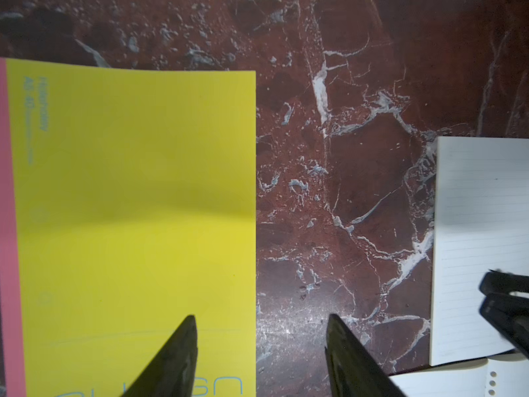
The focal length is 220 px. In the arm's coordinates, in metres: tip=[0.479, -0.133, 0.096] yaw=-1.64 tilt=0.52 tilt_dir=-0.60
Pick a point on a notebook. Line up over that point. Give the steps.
Notebook: pixel (124, 152)
Where the gripper would land: (234, 267)
Error right in the image ≈ -0.071 m
Error up in the image ≈ 0.076 m
Image right, in the arm's axes = (cos(yaw), sin(yaw)) = (cos(-1.64), sin(-1.64)) = (-0.069, -0.998)
Image up, in the arm's axes = (-sin(yaw), cos(yaw)) = (0.998, -0.069)
Move = error right × image right + error up × image up = -0.071 × (-0.069, -0.998) + 0.076 × (0.998, -0.069) = (0.081, 0.066) m
New position = tip + move = (0.479, -0.133) + (0.081, 0.066) = (0.560, -0.067) m
Length of the move = √(0.081² + 0.066²) = 0.104 m
Lined up before moving (within 0.02 m)? 0.104 ≥ 0.02, so no
